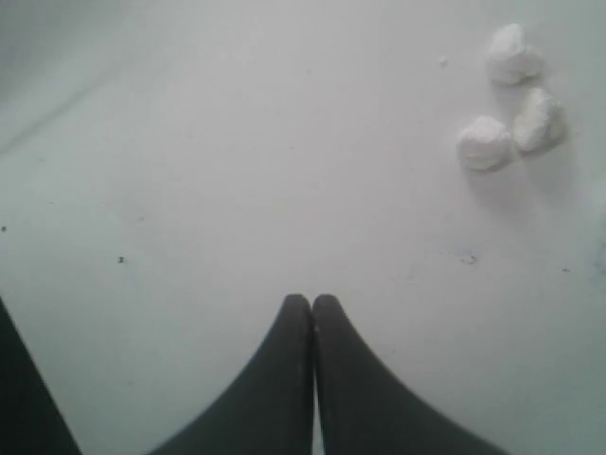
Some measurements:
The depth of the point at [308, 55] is 0.209 m.
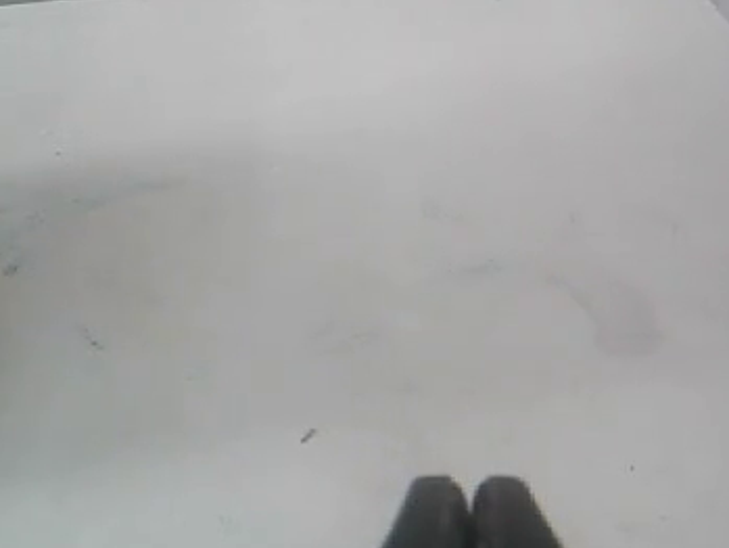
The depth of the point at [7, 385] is 0.393 m.
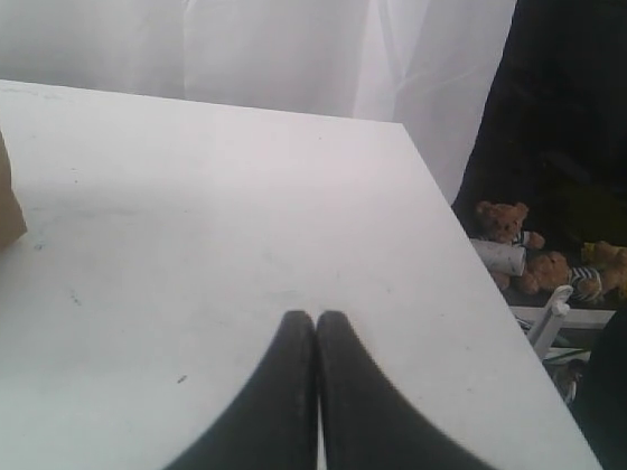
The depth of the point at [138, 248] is 0.454 m.
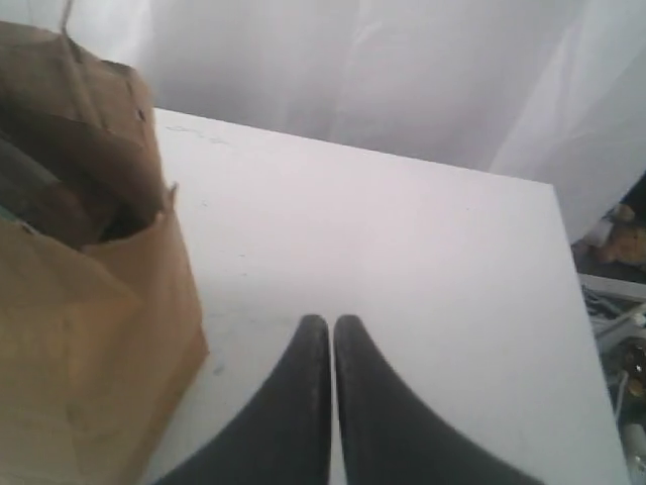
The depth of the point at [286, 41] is 0.618 m.
